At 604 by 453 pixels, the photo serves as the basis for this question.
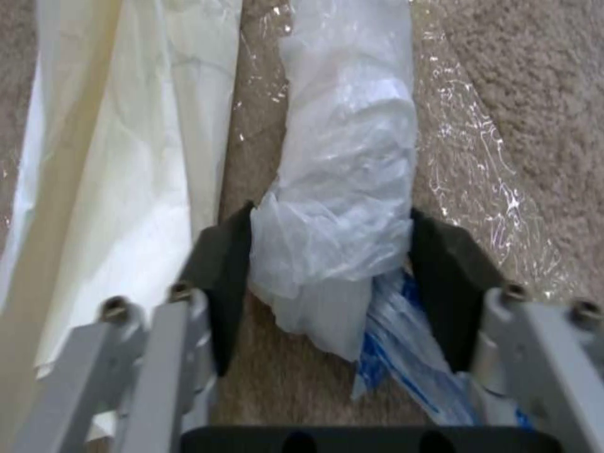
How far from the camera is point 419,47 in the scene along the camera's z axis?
14.2cm

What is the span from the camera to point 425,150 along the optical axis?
0.137 metres

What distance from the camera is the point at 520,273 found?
0.414 feet

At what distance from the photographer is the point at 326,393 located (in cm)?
12.7
